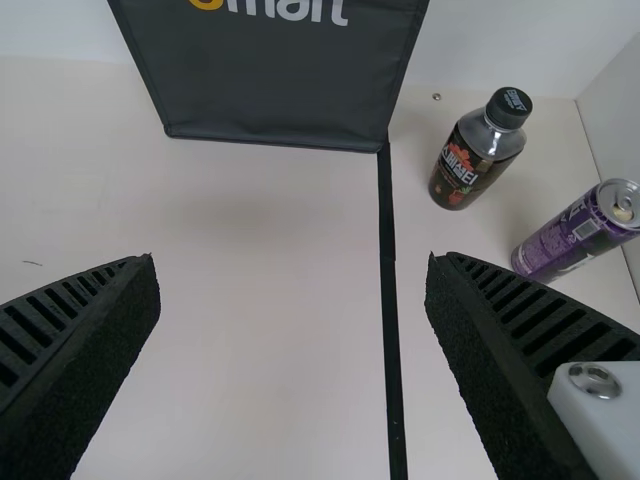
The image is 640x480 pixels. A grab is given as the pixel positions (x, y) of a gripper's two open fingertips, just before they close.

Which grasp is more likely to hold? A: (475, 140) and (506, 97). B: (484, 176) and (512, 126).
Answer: A

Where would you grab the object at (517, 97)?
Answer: [[459, 109], [534, 147]]

